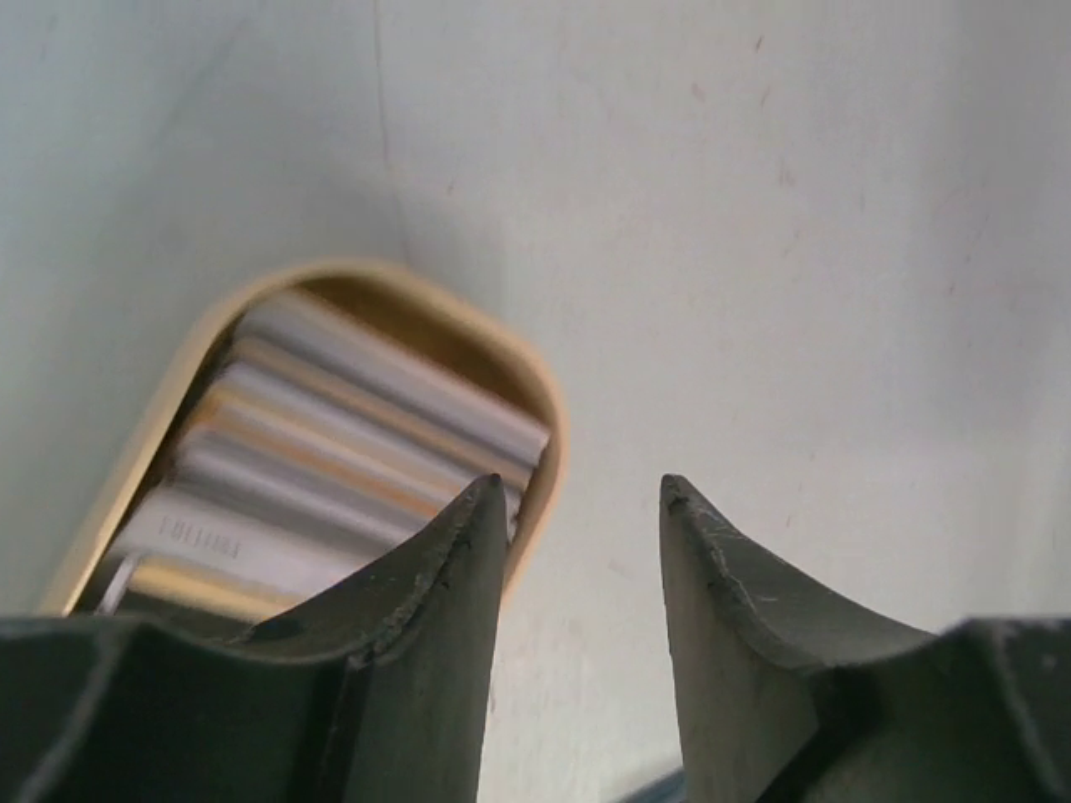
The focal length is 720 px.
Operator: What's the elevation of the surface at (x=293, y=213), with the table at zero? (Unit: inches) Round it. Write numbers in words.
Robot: Zero inches.
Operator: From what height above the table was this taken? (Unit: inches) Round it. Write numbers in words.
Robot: Eight inches.
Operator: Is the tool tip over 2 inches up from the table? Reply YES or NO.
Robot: YES.
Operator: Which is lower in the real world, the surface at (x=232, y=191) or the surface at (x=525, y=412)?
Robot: The surface at (x=232, y=191).
